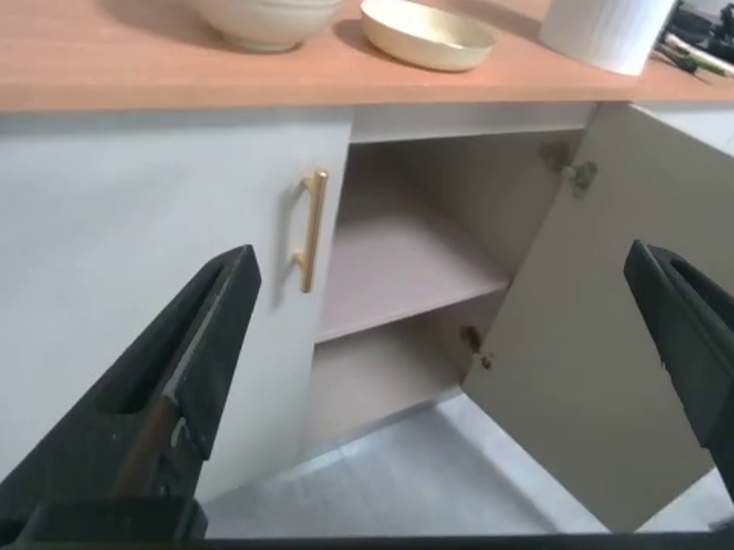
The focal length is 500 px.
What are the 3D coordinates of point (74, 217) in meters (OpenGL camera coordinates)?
(-0.207, 0.041, -0.372)

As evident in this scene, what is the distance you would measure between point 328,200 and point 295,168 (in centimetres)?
5.8

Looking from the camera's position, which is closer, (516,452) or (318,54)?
(318,54)

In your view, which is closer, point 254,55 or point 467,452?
point 254,55

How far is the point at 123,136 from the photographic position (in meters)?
0.348

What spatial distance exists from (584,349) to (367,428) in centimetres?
43.6

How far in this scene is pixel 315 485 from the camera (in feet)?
3.057

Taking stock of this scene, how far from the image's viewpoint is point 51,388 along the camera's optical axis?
47.0 centimetres

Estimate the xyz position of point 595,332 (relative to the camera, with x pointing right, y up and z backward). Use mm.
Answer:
(343, -86, -719)

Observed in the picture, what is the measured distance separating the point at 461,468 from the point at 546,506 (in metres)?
0.195

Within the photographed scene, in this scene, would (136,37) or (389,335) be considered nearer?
(136,37)

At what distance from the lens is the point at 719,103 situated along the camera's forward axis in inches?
29.15

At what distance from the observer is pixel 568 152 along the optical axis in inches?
27.22

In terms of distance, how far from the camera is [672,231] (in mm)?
595

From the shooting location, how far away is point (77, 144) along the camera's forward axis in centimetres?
33.7

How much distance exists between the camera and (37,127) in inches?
12.55

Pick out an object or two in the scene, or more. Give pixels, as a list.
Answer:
- ribbed cream bowl [265,16]
- shallow cream dish [428,35]

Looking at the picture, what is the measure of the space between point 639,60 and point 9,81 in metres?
0.666
